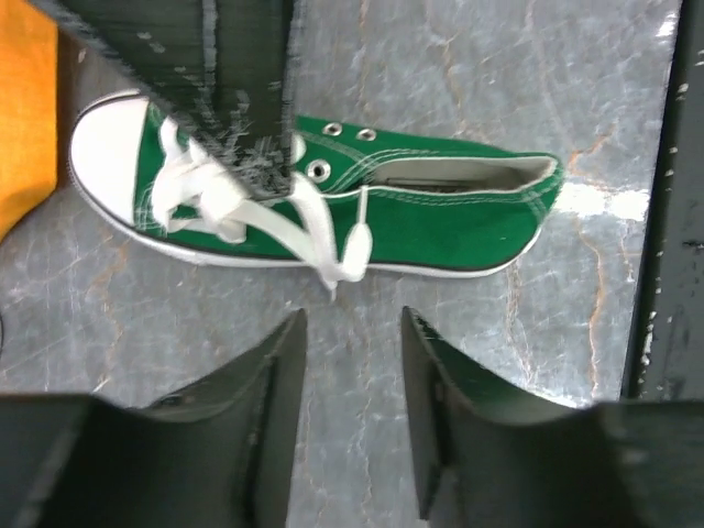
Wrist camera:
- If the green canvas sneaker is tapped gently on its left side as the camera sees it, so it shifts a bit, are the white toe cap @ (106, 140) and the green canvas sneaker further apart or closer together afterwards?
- Further apart.
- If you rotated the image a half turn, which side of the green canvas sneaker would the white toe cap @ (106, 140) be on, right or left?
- Right.
